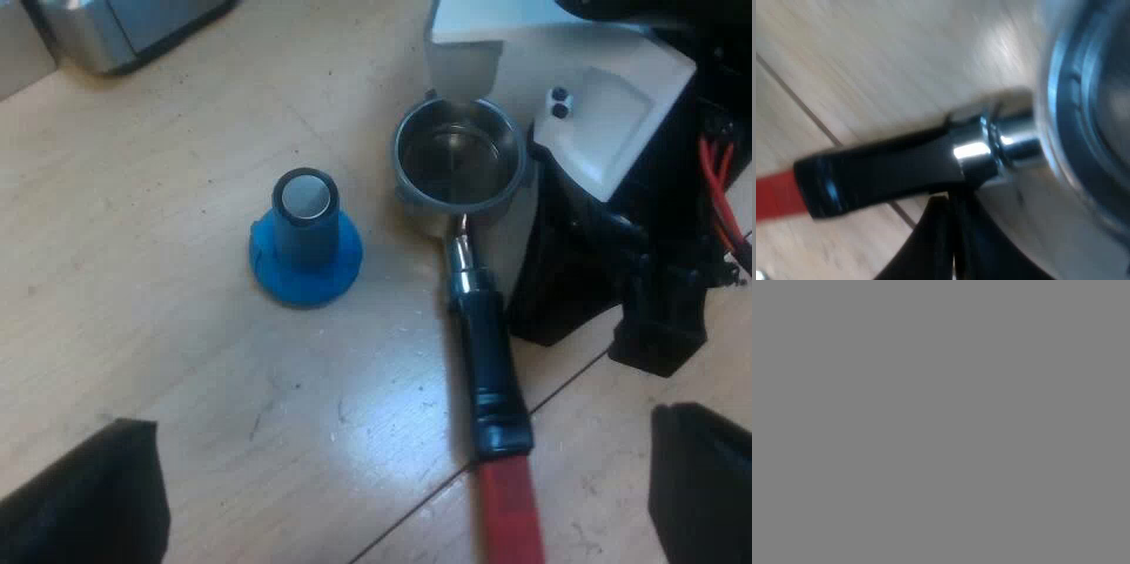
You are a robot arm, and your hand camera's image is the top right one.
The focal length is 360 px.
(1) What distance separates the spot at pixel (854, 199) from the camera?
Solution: 0.123 metres.
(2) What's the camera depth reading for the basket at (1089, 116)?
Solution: 0.098 metres.
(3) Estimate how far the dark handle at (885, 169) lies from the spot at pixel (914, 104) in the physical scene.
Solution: 0.028 metres.
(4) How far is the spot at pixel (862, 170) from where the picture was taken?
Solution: 0.119 metres.
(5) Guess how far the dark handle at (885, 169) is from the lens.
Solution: 0.116 metres.
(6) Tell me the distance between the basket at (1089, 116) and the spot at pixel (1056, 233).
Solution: 0.042 metres.
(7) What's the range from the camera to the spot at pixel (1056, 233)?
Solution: 0.117 metres.
